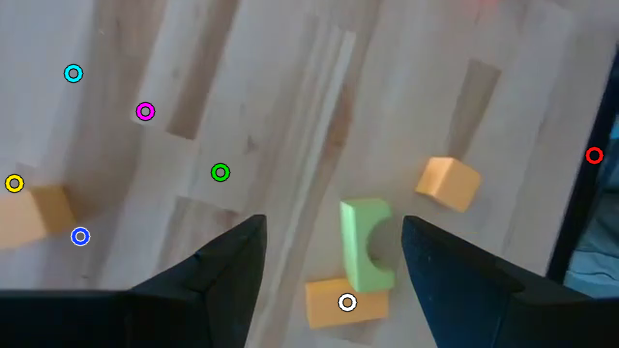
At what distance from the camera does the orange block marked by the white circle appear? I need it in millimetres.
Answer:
232 mm.
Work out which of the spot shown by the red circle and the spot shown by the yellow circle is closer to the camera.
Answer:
The spot shown by the yellow circle.
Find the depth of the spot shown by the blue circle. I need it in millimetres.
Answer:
204 mm.
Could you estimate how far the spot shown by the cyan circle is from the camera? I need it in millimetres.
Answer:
198 mm.
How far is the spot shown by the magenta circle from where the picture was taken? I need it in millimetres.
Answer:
206 mm.
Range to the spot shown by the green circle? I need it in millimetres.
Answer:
217 mm.
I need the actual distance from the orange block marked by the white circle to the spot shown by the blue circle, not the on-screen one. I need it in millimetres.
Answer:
189 mm.
